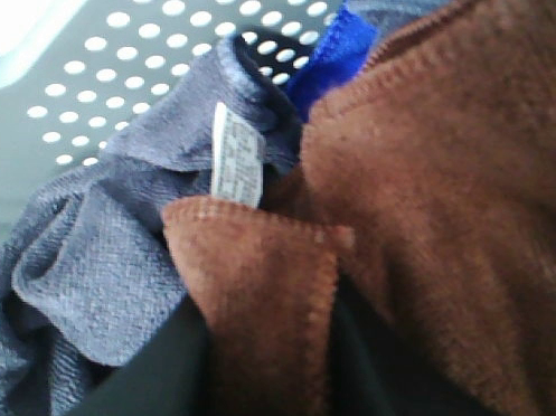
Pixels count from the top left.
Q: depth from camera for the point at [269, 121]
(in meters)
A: 0.168
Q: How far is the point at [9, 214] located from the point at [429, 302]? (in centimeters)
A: 14.1
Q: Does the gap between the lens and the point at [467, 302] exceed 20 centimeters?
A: No.
